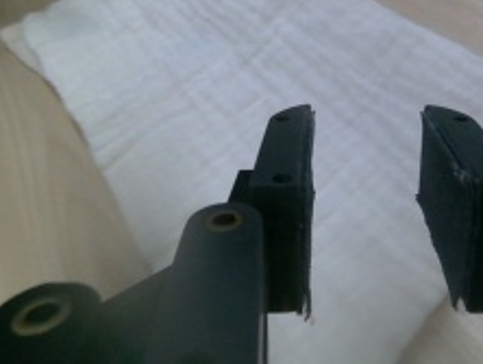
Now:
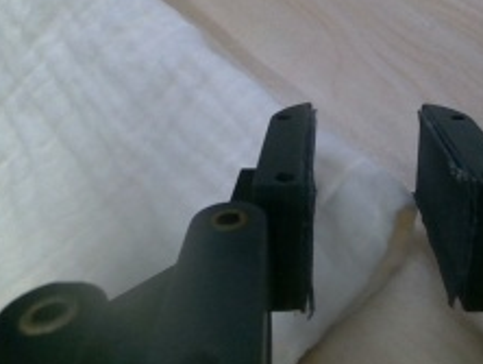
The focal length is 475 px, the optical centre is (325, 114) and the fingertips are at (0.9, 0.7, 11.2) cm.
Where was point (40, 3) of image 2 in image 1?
out of view
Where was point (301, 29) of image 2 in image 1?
[462, 17]
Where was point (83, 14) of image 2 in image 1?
[308, 4]
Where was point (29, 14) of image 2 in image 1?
[264, 4]
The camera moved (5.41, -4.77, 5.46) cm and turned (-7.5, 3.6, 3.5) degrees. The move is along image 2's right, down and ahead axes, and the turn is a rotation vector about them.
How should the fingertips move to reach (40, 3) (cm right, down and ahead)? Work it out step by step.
In image 1: out of view, so can't triangulate
Estimated depth ≈ 18.1 cm
Right of the camera ≈ -11.0 cm
Down from the camera ≈ -4.3 cm
From the fingertips = (right, down, depth) - fingertips = (-11.0, -4.3, 18.1) - (0.9, 0.7, 11.2) = (-11.9, -5.0, 6.9) cm
Between the fingers? no
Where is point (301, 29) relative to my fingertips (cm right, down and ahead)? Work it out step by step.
In image 1: (462, 17)
Lens distortion: small
Corrected for the turn = (462, 17) rotated by (7.5, -3.6, -3.5) degrees = (426, -55)
Disparity in x = 426 - 301 = 125 px
Pixels from centre = 426 - 325 = 101 px
Depth = (focal length × move right - pixels from centre × move ahead) / disparity = (475 × 5.41 - 101 × 5.46) / 125 = (2569.75 - 551.46) / 125 = 2018.29 / 125 = 16.1 cm
Right of the camera = (x - centre x) × depth / focal length = (301 - 325) × 16.1 / 475 = -0.8 cm
Down from the camera = (y - centre y) × depth / focal length = (29 - 114) × 16.1 / 475 = -2.9 cm
From the fingertips = (right, down, depth) - fingertips = (-0.8, -2.9, 16.1) - (0.9, 0.7, 11.2) = (-1.7, -3.6, 4.9) cm
Between the fingers? no
